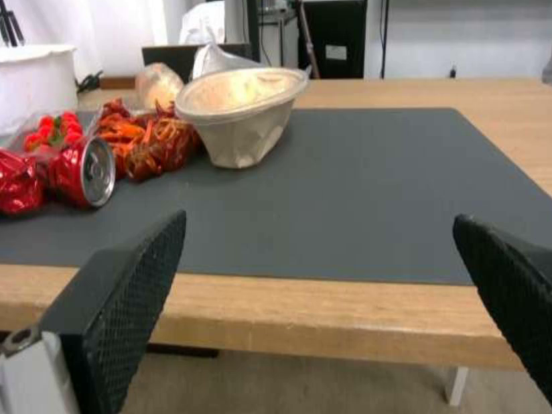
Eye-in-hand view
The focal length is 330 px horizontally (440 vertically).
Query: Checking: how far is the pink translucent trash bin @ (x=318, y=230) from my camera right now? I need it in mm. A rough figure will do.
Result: I can't answer that: there isn't a pink translucent trash bin in the photo.
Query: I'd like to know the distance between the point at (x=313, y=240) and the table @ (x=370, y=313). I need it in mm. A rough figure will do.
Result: 79 millimetres.
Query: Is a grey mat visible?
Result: Yep.
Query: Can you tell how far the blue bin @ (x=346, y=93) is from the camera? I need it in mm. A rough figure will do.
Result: There isn't a blue bin in this view.
